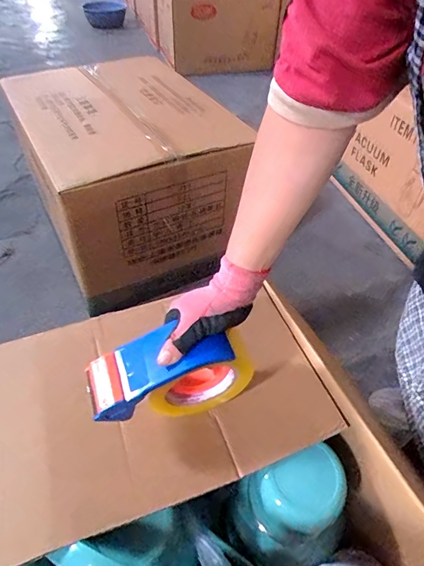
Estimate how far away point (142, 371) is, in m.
0.397
